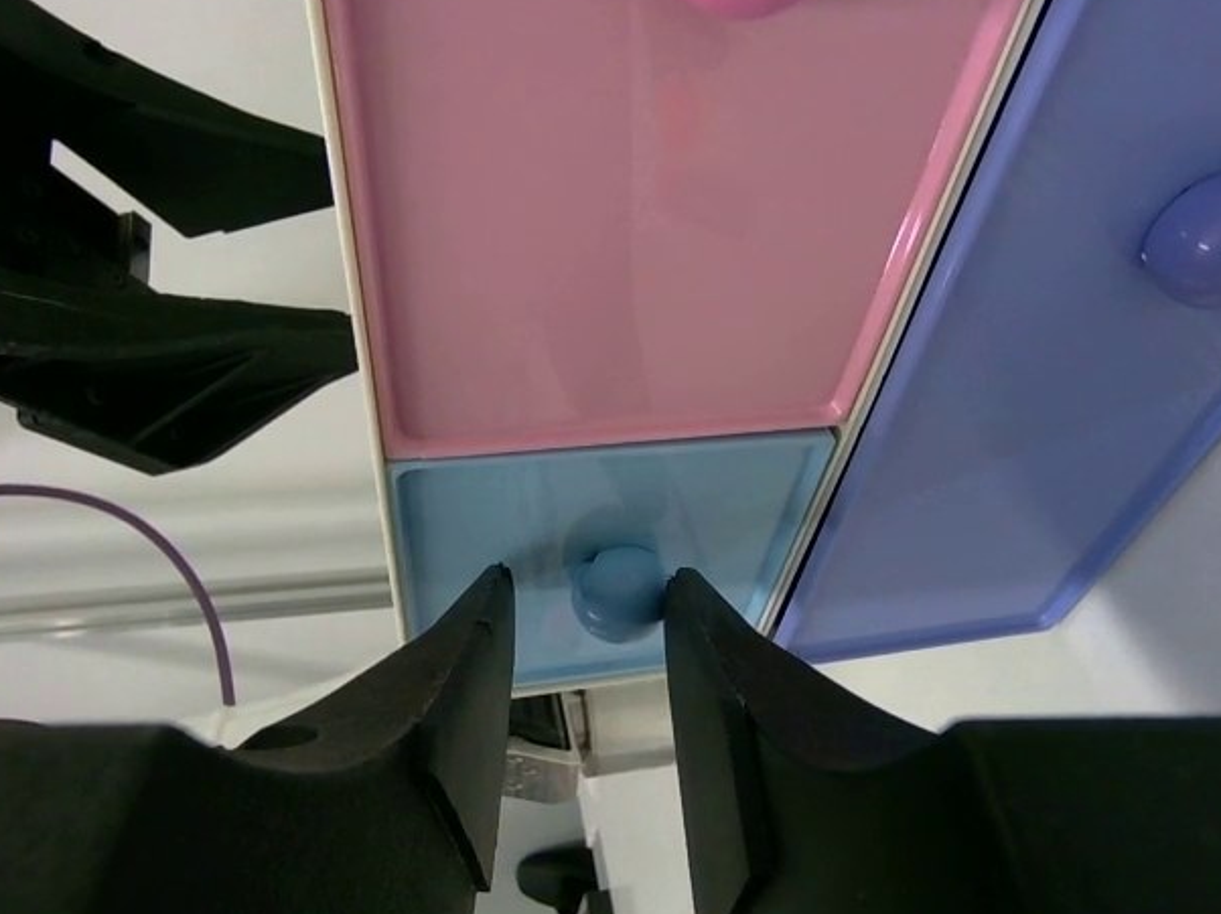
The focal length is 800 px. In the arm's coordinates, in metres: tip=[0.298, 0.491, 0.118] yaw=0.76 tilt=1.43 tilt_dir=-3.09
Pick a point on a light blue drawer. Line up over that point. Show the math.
Light blue drawer: at (719, 507)
Where the gripper would land: (784, 569)
Gap right in the image: about 0.008 m (measured in the arm's xy plane; from this camera angle, the point appears left of the landing spot)
Gap up in the image: about 0.016 m
Image right, in the arm's axes = (cos(yaw), sin(yaw)) = (cos(0.76), sin(0.76)) = (0.725, 0.689)
Image up, in the arm's axes = (-sin(yaw), cos(yaw)) = (-0.689, 0.725)
Move = gap right * image right + gap up * image up = 0.008 * (0.725, 0.689) + 0.016 * (-0.689, 0.725) = (-0.005, 0.017) m
Goal = tip + move = (0.298, 0.491) + (-0.005, 0.017) = (0.293, 0.508) m
Length of the move = sqrt((-0.005)^2 + 0.017^2) = 0.018 m
Already lined up (within 0.02 m)? 0.018 < 0.02, so yes
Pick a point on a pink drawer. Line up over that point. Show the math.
Pink drawer: at (641, 211)
Where the gripper would land: (784, 569)
Gap right in the image: about 0.039 m (measured in the arm's xy plane; from this camera angle, the point appears left of the landing spot)
Gap up in the image: about 0.060 m
Image right, in the arm's axes = (cos(yaw), sin(yaw)) = (cos(0.76), sin(0.76)) = (0.725, 0.689)
Image up, in the arm's axes = (-sin(yaw), cos(yaw)) = (-0.689, 0.725)
Move = gap right * image right + gap up * image up = 0.039 * (0.725, 0.689) + 0.060 * (-0.689, 0.725) = (-0.013, 0.070) m
Goal = tip + move = (0.298, 0.491) + (-0.013, 0.070) = (0.285, 0.561) m
Length of the move = sqrt((-0.013)^2 + 0.070^2) = 0.071 m
Already lined up (within 0.02 m)? 0.071 >= 0.02, so no
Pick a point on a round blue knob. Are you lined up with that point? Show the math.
Round blue knob: at (1191, 244)
Where the gripper would land: (784, 569)
Gap right in the image: about 0.047 m
Gap up in the image: about 0.058 m
Image right, in the arm's axes = (cos(yaw), sin(yaw)) = (cos(0.76), sin(0.76)) = (0.725, 0.689)
Image up, in the arm's axes = (-sin(yaw), cos(yaw)) = (-0.689, 0.725)
Move = gap right * image right + gap up * image up = 0.047 * (0.725, 0.689) + 0.058 * (-0.689, 0.725) = (-0.006, 0.074) m
Goal = tip + move = (0.298, 0.491) + (-0.006, 0.074) = (0.292, 0.565) m
Length of the move = sqrt((-0.006)^2 + 0.074^2) = 0.074 m
Lined up (within 0.02 m)? 0.074 >= 0.02, so no
